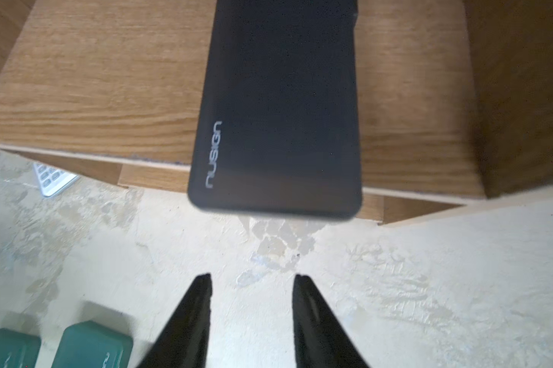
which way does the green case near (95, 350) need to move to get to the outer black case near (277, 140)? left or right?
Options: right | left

right

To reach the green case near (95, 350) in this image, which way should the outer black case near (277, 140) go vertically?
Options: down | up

down

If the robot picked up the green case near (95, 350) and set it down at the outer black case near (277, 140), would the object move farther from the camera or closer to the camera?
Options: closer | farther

closer

